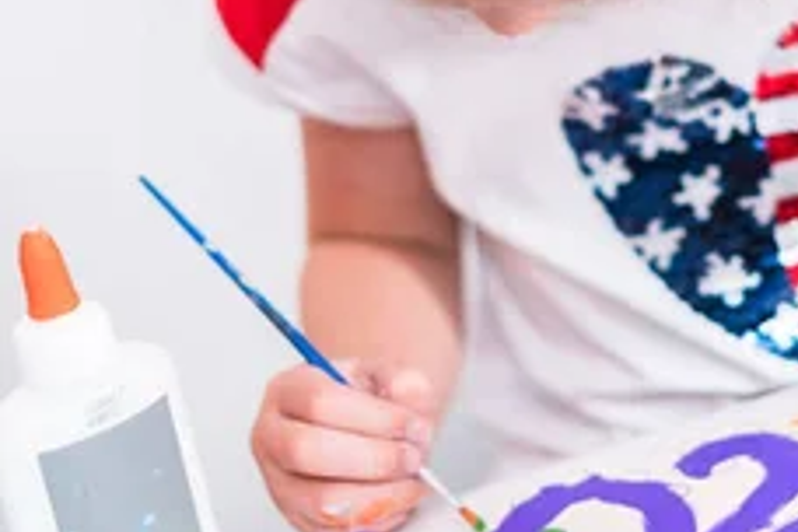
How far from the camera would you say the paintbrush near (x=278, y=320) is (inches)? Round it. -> 43 in
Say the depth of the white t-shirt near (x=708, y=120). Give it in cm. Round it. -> 124 cm
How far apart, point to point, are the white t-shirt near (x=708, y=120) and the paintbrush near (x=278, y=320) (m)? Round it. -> 0.22 m
